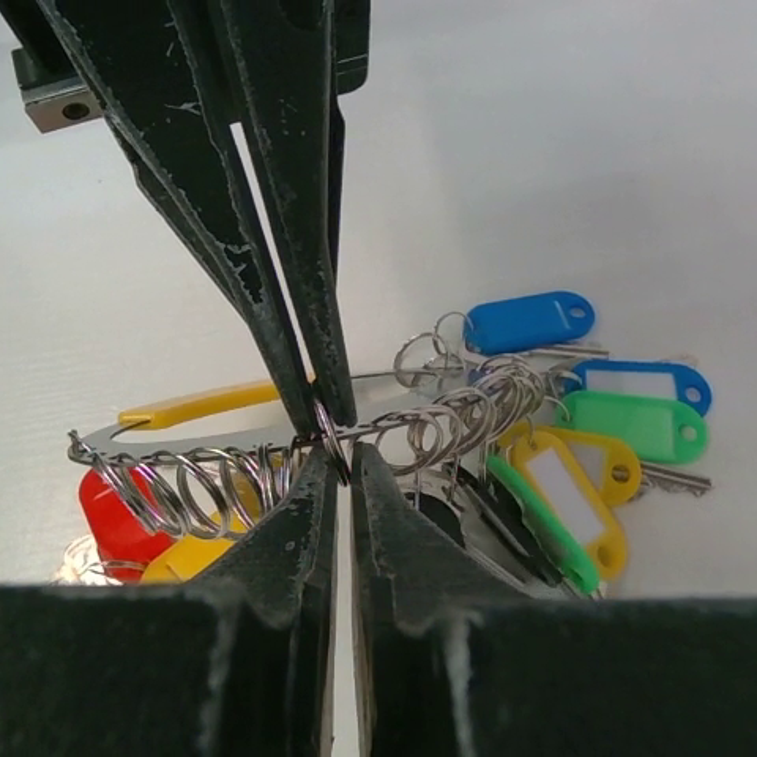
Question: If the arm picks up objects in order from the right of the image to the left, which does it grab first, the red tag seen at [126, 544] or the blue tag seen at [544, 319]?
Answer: the blue tag

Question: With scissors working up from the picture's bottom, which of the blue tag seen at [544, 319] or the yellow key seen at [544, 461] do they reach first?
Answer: the yellow key

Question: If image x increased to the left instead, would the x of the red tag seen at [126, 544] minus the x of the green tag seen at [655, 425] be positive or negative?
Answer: positive

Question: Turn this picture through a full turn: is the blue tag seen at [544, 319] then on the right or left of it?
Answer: right

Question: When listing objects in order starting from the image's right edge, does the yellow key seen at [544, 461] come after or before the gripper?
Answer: before

